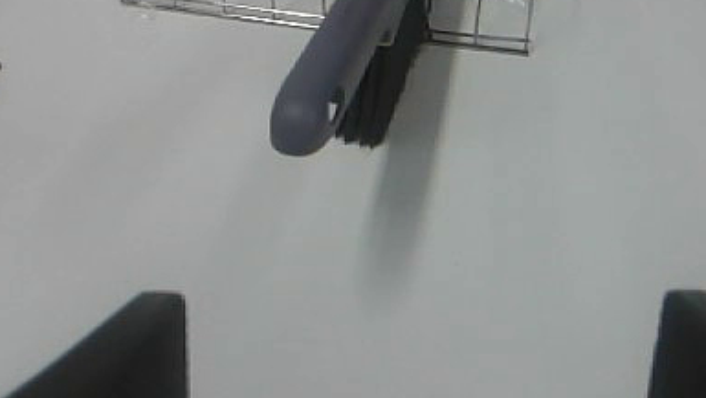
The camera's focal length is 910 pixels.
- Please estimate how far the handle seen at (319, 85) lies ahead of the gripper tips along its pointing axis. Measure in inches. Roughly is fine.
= 11
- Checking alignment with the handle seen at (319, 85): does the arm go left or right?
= left
